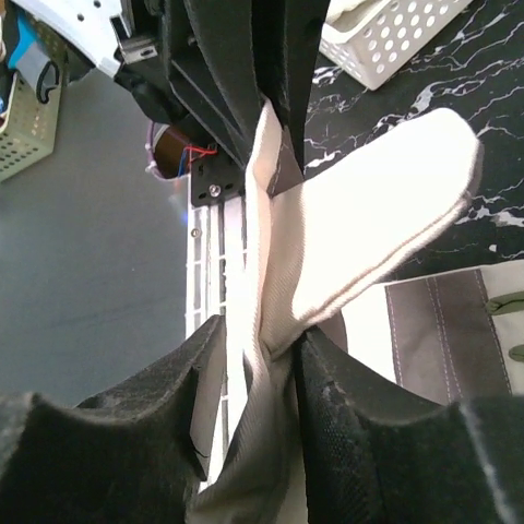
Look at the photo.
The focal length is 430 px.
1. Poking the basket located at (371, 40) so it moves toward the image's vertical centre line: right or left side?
Right
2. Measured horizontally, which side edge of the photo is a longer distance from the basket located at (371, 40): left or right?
Left
